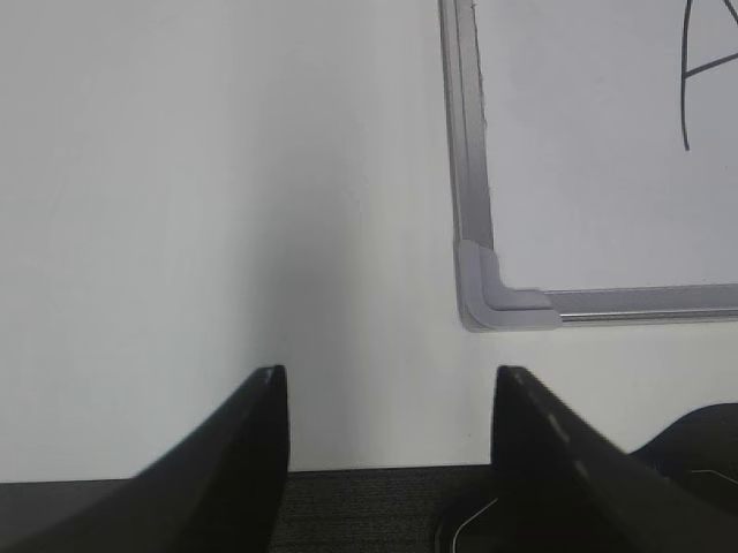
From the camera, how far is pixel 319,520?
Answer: around 329 mm
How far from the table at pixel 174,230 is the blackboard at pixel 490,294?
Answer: around 178 mm
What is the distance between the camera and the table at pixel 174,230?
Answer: around 321 mm
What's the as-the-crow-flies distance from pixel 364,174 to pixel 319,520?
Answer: around 201 mm
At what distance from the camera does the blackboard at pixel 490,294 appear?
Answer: around 293 mm
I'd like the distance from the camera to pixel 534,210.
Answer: around 307 mm
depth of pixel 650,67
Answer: around 322 mm
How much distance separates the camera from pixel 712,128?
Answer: around 311 mm
